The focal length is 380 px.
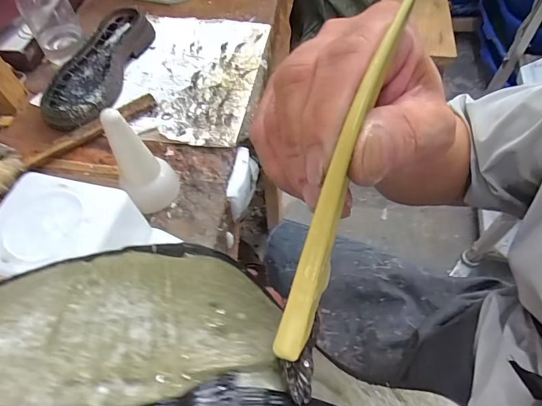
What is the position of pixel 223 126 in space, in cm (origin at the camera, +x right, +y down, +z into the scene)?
(-6.7, -10.9, 52.3)

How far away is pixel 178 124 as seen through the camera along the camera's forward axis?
0.530 meters

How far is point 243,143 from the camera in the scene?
51.8 centimetres

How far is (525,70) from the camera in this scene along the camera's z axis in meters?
0.921

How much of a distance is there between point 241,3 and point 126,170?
45.6 cm

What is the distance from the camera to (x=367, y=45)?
11.6 centimetres

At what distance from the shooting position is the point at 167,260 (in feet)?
0.491

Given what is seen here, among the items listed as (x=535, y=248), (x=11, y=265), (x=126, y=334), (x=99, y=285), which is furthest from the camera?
(x=11, y=265)

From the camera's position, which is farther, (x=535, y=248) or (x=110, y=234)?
(x=110, y=234)

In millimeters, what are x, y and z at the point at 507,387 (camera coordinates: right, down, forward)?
(174, 134, 288)

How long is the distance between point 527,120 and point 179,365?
30.6cm

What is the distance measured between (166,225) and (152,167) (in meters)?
0.071

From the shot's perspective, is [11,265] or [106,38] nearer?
[11,265]

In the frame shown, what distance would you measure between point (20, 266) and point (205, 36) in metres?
0.482

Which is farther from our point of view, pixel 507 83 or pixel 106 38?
pixel 507 83

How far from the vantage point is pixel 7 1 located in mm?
627

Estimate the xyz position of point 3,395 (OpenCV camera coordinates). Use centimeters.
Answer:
(-6.6, 4.7, 9.6)

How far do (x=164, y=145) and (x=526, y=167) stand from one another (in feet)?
1.357

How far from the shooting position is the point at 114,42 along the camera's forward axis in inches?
23.53

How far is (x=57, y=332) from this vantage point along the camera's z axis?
0.116m

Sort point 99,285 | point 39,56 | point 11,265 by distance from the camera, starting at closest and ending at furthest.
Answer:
1. point 99,285
2. point 11,265
3. point 39,56

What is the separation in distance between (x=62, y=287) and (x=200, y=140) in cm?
39.9

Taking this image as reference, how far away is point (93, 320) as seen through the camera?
11.9cm
